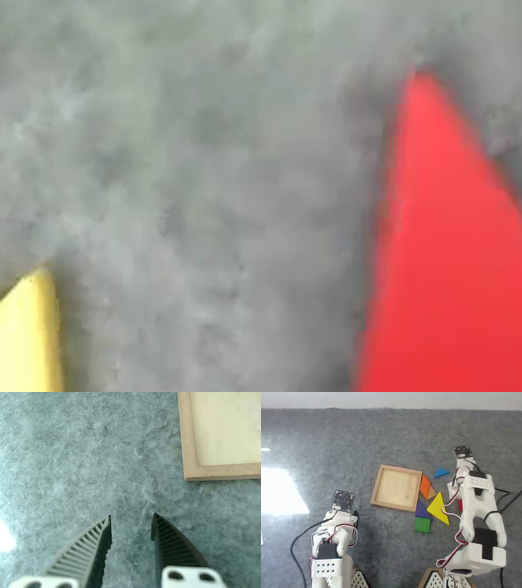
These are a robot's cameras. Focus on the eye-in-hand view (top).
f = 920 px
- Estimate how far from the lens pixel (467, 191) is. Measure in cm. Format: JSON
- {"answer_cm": 12.7}
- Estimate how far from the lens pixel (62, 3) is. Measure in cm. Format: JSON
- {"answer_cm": 13.1}
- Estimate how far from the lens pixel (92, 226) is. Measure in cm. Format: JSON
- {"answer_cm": 13.5}
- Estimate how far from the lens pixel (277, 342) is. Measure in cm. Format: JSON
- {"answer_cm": 13.6}
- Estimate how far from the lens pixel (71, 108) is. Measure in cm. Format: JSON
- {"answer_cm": 13.3}
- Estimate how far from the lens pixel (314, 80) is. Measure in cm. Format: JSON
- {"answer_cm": 13.2}
